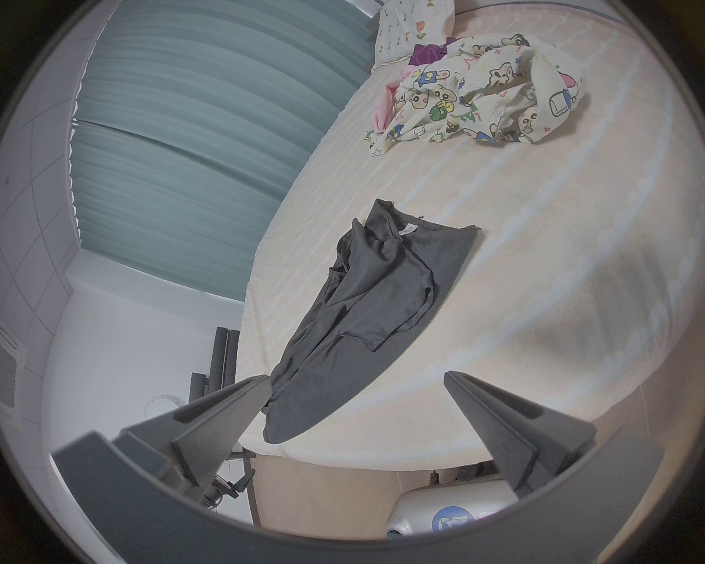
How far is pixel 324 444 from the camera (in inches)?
10.21

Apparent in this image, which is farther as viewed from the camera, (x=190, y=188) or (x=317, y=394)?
(x=190, y=188)

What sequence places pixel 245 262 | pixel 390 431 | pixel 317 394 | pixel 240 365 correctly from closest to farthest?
pixel 390 431 < pixel 317 394 < pixel 240 365 < pixel 245 262

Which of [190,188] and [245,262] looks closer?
[190,188]

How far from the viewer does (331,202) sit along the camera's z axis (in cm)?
52.2

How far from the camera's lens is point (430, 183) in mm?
251

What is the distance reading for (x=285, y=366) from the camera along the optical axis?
0.408 meters

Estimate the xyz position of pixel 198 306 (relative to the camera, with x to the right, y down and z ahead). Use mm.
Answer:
(-1988, 319, 2046)

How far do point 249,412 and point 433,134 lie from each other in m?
0.404

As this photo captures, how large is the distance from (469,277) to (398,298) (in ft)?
0.286

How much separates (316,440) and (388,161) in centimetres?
55.7

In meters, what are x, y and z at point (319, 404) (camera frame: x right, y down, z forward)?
(-0.055, 0.208, 0.289)

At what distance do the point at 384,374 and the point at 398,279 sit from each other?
122 millimetres

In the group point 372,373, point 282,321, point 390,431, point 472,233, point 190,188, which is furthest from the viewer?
point 190,188

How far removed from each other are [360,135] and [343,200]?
0.929 ft

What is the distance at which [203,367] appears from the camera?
1760 millimetres

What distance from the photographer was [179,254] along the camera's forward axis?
65.50 inches

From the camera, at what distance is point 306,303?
17.82 inches

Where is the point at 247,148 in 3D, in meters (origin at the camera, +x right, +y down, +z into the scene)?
(-0.820, -1.043, 1.182)

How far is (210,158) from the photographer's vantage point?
1.135 m

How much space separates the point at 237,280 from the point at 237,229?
786mm

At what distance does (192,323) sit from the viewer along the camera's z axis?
1900mm

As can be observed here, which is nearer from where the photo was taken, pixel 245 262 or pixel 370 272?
pixel 370 272
